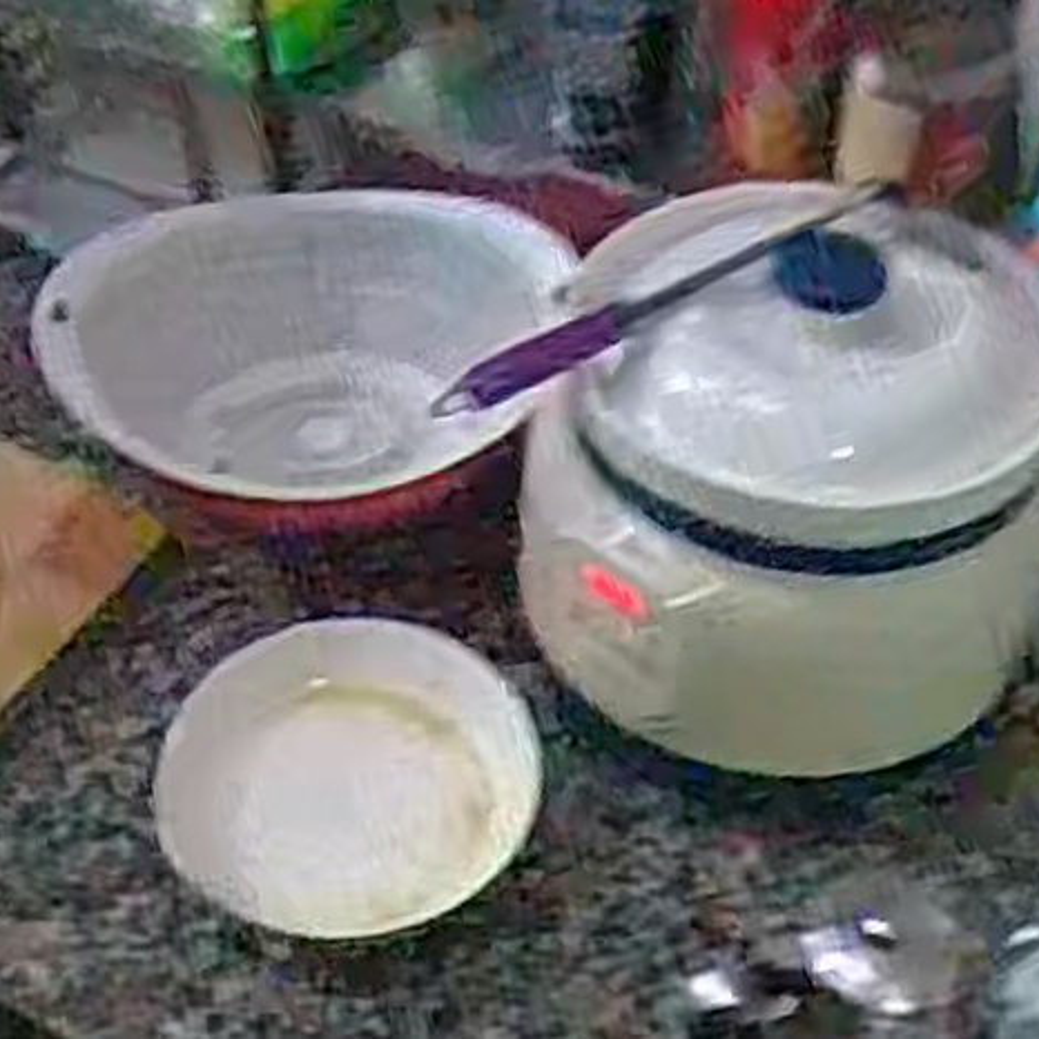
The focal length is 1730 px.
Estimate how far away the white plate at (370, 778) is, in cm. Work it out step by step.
Endpoints: (151, 778), (542, 778)
True size ≈ 18.6 cm
Apparent size = 542 - 151 = 391 px
Distance from the camera = focal length × true size / apparent size = 1730 × 18.6 / 391 = 82.3 cm
